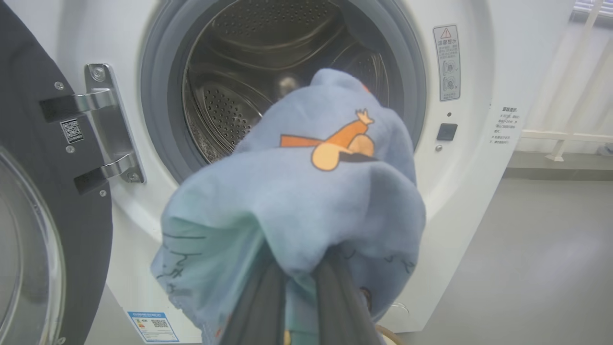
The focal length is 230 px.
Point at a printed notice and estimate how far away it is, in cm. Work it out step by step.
Location: (446, 32)
Opposite edges: (445, 26), (452, 99)
Span in the image = √((452 − 445)² + (99 − 26)²) = 73 px
Physical span ≈ 8.0 cm
Distance from the camera = focal length × physical span / span in the image = 230 × 8.0 / 73 = 25.2 cm
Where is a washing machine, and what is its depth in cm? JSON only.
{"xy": [145, 79], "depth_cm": 24.0}
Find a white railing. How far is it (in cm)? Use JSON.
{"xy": [562, 138], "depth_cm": 131.3}
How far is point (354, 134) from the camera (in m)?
0.07
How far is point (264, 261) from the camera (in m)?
0.07
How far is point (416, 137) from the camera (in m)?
0.30
